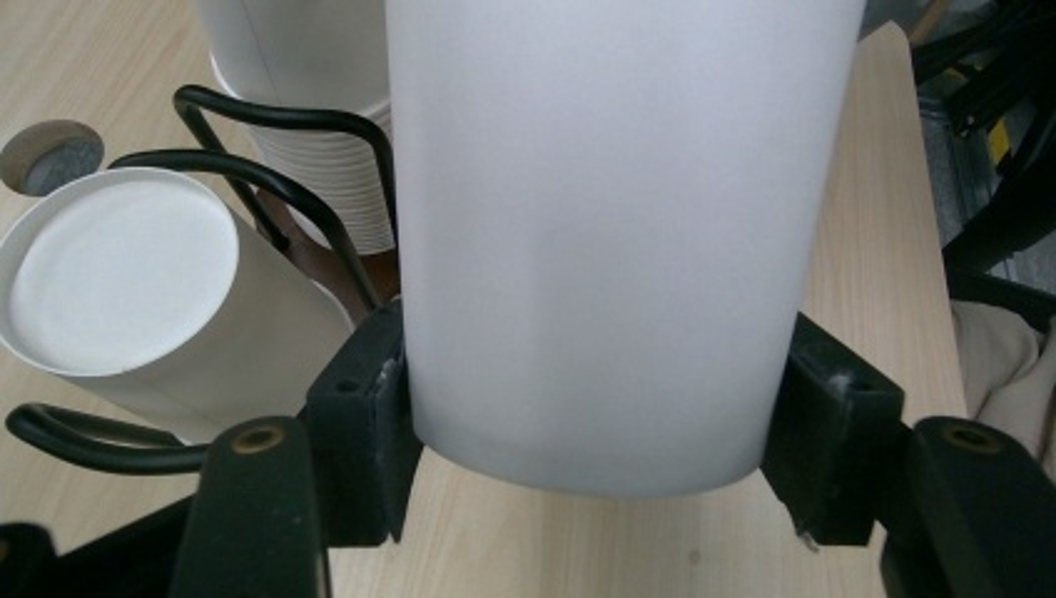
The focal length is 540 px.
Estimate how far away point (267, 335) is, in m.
0.148
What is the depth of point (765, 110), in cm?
5.5
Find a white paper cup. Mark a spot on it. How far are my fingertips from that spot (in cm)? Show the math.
Where the fingertips would meet: at (574, 335), depth ≈ 11.4 cm
White paper cup: at (160, 307), depth ≈ 12.7 cm
Forward = object depth − fingertip depth = 12.7 − 11.4 = 1.3 cm
Right of the fingertips ≈ -9.7 cm
Down from the fingertips ≈ -0.6 cm
Total distance = √(forward² + right² + down²) = √(1.3² + (-9.7)² + (-0.6)²) = 9.8 cm
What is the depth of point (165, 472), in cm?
12.6
